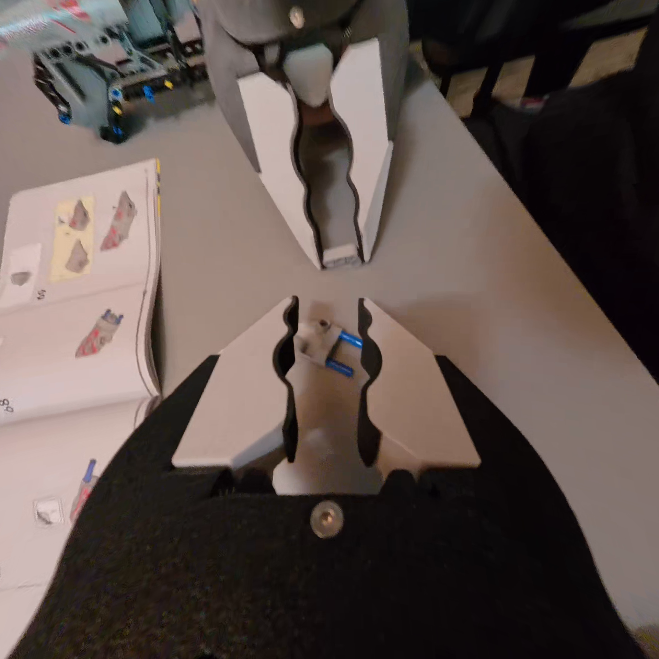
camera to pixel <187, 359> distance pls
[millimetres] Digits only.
180

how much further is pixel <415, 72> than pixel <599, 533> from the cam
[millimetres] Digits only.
91

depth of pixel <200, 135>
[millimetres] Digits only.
230

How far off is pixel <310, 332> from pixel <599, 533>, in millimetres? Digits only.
176

